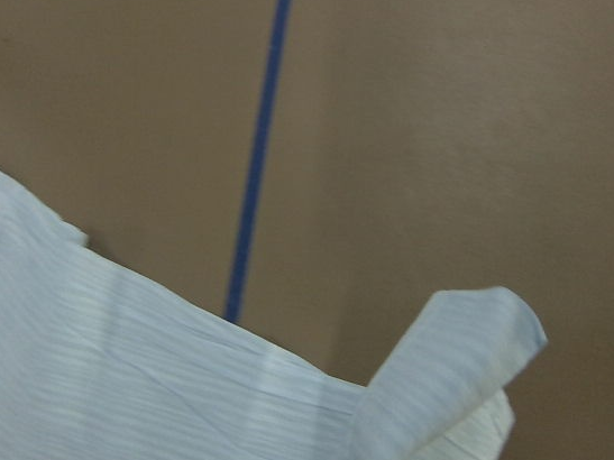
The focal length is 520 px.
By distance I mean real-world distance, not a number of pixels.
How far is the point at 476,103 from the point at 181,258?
197 millimetres

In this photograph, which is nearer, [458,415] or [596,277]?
[458,415]

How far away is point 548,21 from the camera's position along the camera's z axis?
0.306m

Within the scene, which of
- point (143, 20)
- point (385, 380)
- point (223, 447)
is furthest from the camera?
point (143, 20)

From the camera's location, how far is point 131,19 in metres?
0.369

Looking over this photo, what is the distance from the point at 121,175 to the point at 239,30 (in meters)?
0.124

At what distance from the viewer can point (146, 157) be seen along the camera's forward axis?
0.336 m

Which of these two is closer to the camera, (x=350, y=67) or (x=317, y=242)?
(x=317, y=242)

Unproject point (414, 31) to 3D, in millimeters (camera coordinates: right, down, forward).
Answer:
(67, -124, 322)

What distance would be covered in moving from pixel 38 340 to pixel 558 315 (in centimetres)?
29.5

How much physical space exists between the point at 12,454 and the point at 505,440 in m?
0.270

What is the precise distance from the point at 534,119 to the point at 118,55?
277 mm

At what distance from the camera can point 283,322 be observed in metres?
0.290

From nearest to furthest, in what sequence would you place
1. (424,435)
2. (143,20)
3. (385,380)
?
(424,435) → (385,380) → (143,20)

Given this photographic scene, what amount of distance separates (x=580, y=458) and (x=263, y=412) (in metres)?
0.158

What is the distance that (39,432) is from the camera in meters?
0.300

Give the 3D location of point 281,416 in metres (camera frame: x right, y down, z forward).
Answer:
(-0.014, 0.099, 0.276)

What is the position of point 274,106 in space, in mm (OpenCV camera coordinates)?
(-21, -78, 328)

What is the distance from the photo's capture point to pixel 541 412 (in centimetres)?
25.2

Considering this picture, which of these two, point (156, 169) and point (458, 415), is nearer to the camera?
point (458, 415)

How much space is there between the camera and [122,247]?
0.322m

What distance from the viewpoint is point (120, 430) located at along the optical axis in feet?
0.956

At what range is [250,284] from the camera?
0.299 metres
